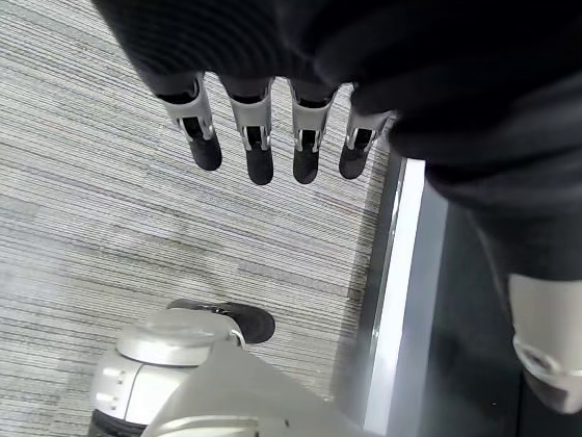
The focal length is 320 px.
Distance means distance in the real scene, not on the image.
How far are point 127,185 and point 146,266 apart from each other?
0.124 meters

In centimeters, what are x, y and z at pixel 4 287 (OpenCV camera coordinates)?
(-38.6, 9.4, 45.4)

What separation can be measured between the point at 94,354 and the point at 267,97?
0.507 metres

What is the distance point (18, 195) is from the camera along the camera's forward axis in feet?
1.521

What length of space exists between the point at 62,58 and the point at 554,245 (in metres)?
0.612

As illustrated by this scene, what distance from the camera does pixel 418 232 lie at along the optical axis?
0.529 m

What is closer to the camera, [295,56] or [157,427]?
[295,56]

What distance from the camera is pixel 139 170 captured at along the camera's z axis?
0.500 meters

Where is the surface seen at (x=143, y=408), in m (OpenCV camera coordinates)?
(-0.102, 0.132, 0.229)

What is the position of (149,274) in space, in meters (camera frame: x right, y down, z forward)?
(-0.214, 0.085, 0.501)

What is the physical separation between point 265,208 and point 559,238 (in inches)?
19.31

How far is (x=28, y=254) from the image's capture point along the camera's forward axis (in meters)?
0.463

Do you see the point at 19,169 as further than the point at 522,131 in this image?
Yes

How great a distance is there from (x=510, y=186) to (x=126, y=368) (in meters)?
0.264

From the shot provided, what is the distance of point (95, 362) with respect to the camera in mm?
487

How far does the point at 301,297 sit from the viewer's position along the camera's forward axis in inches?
21.93

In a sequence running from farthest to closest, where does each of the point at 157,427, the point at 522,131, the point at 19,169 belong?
the point at 19,169, the point at 157,427, the point at 522,131

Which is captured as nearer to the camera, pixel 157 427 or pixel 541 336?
pixel 541 336

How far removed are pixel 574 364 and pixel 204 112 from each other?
145mm

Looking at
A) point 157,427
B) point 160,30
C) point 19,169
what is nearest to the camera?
point 160,30

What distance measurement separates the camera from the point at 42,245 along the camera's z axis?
18.42 inches

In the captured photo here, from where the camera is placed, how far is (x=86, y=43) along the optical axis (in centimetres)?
49.2

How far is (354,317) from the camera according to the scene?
0.576 meters
